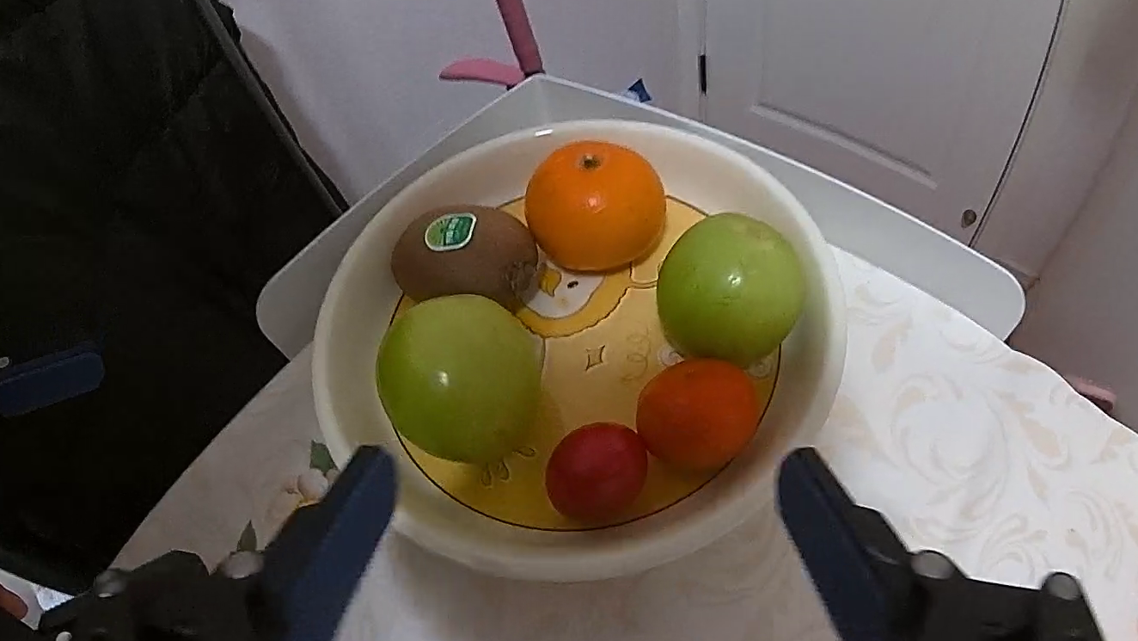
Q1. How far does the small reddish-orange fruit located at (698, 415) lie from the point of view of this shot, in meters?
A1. 0.148 meters

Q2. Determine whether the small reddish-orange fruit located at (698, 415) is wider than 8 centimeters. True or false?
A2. false

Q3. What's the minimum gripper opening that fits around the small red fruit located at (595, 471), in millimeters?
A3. 29 millimeters

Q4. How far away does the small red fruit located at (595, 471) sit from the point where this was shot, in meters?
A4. 0.147 meters

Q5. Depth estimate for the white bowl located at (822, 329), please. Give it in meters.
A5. 0.164 meters

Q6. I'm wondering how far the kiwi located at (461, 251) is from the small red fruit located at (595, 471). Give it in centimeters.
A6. 9.4 centimeters

